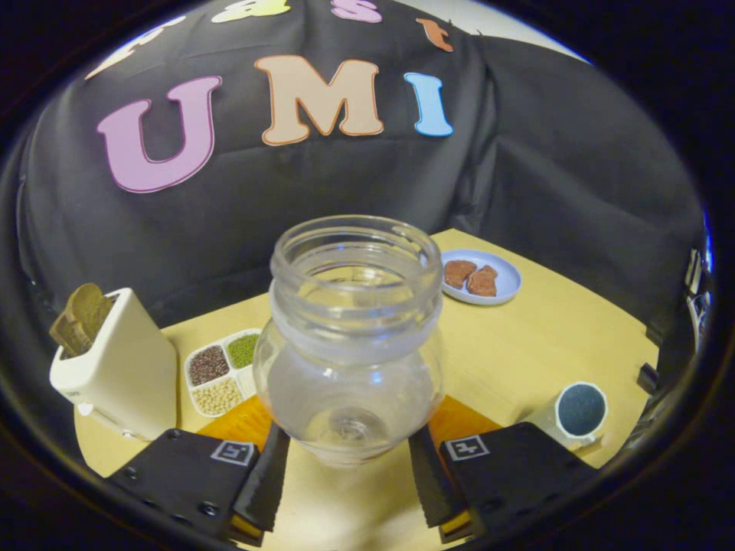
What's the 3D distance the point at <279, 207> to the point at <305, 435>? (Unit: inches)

21.7 inches

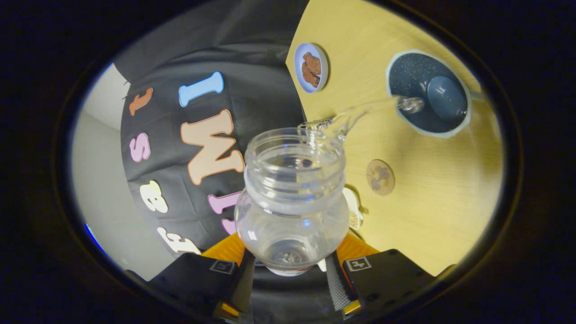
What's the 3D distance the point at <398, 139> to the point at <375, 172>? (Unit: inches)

4.2 inches

